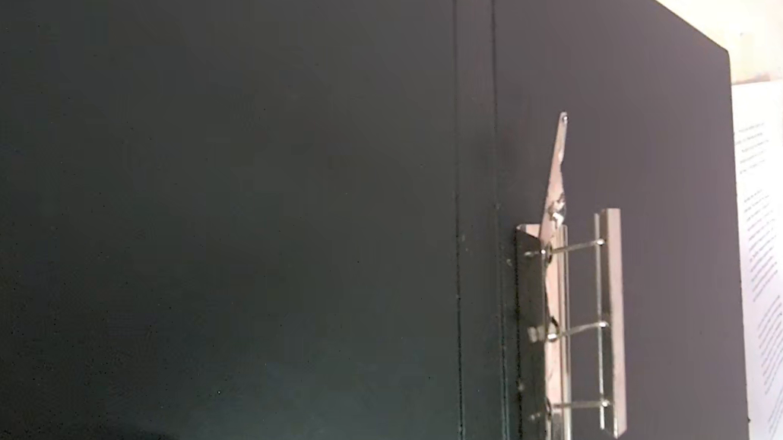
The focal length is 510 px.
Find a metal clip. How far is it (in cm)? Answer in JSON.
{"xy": [542, 239], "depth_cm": 16.7}
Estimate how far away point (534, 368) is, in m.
0.167
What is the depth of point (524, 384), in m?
0.168
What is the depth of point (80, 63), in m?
0.088
